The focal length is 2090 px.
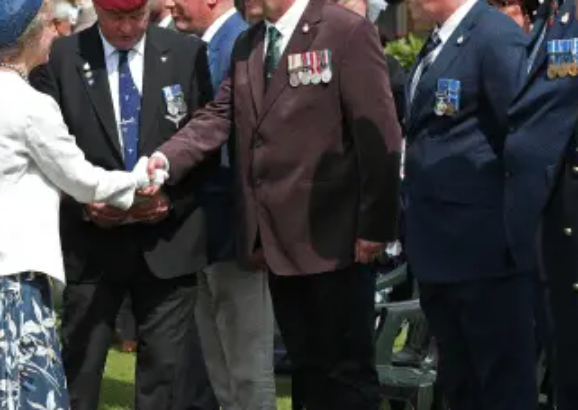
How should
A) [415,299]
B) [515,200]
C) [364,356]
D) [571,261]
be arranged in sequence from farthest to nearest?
[415,299], [364,356], [515,200], [571,261]

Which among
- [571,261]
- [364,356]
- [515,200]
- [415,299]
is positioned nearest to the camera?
[571,261]

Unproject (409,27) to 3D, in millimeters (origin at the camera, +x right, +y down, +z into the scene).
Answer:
(1491, -2193, 25872)

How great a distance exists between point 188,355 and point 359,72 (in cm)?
176

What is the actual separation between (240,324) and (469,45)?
1.89 meters

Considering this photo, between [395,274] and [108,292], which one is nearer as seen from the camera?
[108,292]

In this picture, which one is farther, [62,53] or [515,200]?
[62,53]

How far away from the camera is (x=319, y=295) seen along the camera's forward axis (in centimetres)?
699

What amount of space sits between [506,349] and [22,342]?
1.50 metres

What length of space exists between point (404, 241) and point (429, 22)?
71cm

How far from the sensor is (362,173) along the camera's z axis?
22.4ft

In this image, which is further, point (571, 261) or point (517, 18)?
point (517, 18)

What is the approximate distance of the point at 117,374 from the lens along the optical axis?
1035 centimetres

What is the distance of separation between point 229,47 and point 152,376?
1364 millimetres

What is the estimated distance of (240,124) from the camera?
7.11 m

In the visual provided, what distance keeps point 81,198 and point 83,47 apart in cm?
89

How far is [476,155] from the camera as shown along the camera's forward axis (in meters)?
6.29

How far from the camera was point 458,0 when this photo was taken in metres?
6.42

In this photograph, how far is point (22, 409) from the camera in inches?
256

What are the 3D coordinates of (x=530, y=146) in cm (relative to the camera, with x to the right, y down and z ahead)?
(67, -16, 585)

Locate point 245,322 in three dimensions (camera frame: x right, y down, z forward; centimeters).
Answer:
(-16, 44, 779)

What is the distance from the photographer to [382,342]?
7.91 metres

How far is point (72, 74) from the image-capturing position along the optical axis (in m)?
7.27
